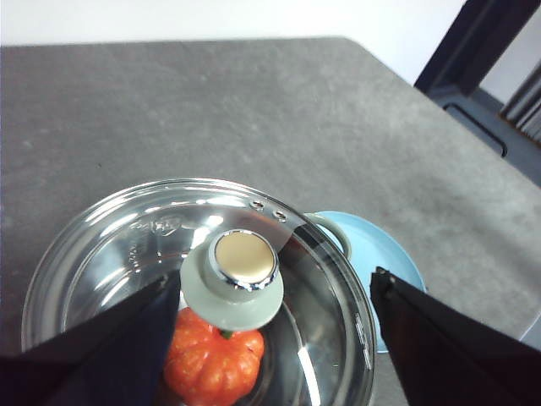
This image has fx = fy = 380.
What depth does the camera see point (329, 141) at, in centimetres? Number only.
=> 73.6
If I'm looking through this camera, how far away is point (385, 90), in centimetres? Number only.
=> 99.1
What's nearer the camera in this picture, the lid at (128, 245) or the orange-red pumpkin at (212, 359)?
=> orange-red pumpkin
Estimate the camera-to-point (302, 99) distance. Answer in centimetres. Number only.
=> 81.4
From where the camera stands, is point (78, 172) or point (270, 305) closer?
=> point (270, 305)
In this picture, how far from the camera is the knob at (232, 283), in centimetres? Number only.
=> 23.0
